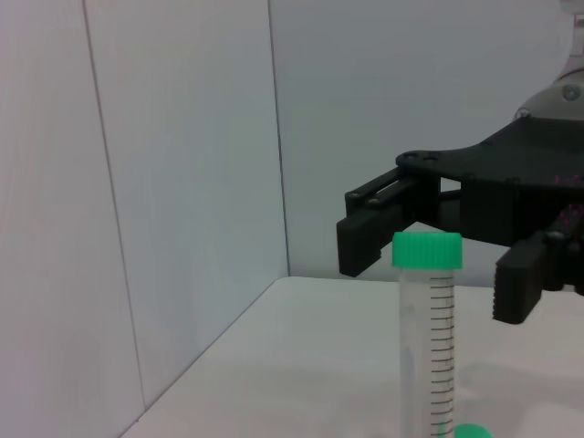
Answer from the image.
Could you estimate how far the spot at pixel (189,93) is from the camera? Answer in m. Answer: 0.585 m.
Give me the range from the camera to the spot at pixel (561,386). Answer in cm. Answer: 53.5 cm.
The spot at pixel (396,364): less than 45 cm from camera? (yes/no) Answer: No.
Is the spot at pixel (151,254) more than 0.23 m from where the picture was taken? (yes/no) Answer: Yes.
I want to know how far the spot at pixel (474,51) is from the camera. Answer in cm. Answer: 70.5 cm.
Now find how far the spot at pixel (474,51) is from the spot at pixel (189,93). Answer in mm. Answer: 367 mm.
